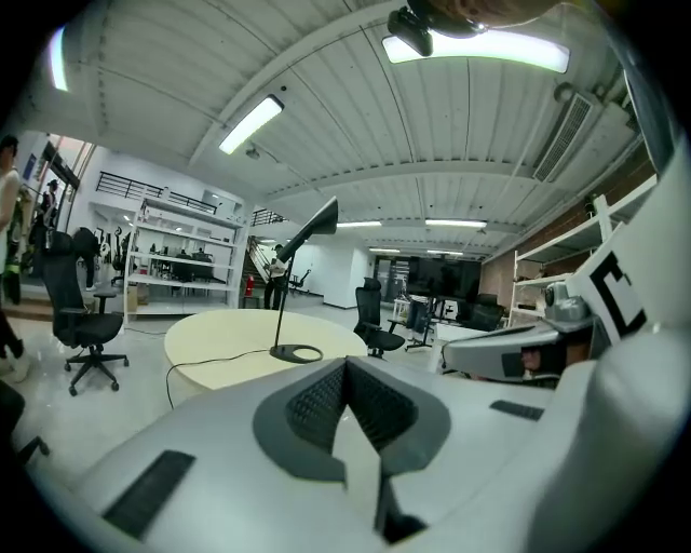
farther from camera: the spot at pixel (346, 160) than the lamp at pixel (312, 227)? yes
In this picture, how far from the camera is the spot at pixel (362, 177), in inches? about 93.8 inches
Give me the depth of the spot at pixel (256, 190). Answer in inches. about 130.6 inches
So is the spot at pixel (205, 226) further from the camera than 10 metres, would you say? no
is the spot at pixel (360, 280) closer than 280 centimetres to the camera no
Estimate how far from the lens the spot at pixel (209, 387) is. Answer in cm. about 31.3 centimetres
